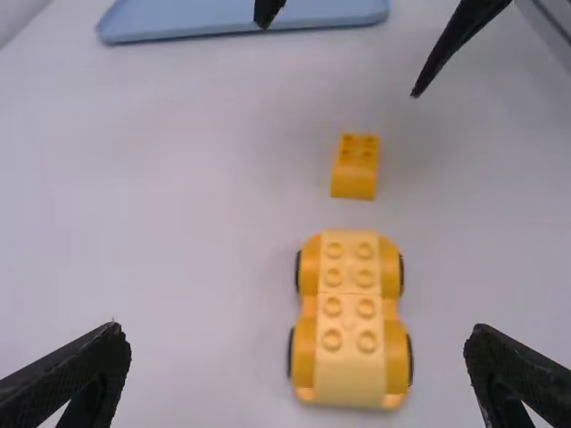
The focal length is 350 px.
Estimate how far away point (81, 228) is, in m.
0.268
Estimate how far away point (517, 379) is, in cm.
7.3
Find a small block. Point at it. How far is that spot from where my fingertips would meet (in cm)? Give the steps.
Where the fingertips would meet: pixel (294, 343), depth ≈ 9.5 cm
Small block: pixel (355, 169), depth ≈ 24.6 cm
Forward = object depth - fingertip depth = 24.6 - 9.5 = 15.1 cm
Right of the fingertips ≈ 4.3 cm
Down from the fingertips ≈ -6.8 cm
Total distance = √(forward² + right² + down²) = √(15.1² + 4.3² + (-6.8)²) = 17.1 cm
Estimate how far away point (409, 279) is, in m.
0.217
